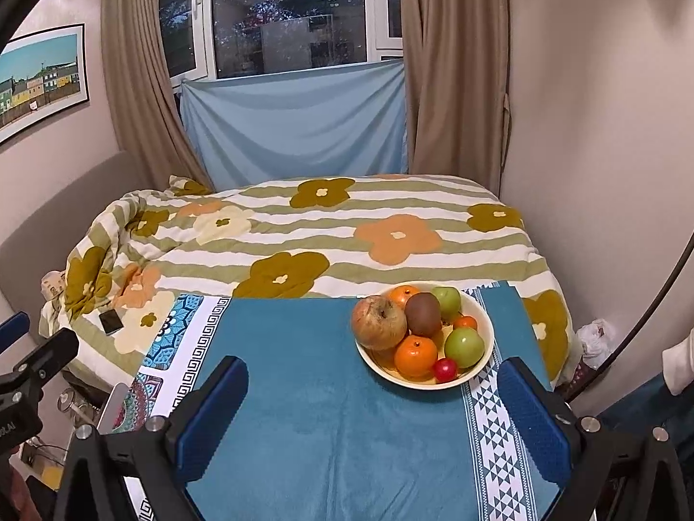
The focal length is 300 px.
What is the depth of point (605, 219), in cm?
69.8
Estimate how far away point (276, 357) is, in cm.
41.7
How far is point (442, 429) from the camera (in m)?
0.323
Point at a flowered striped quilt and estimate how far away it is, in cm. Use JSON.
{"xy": [341, 236], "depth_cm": 99.0}
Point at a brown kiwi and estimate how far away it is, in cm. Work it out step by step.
Position in the image: (422, 311)
Edge pixels: (419, 293), (428, 337)
Span in the image = √((428 − 419)² + (337 − 293)²) = 45 px
Real span ≈ 6.1 cm
Depth = focal length × real span / span in the image = 300 × 6.1 / 45 = 40.7 cm
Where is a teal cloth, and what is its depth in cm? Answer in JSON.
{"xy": [336, 470], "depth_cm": 28.7}
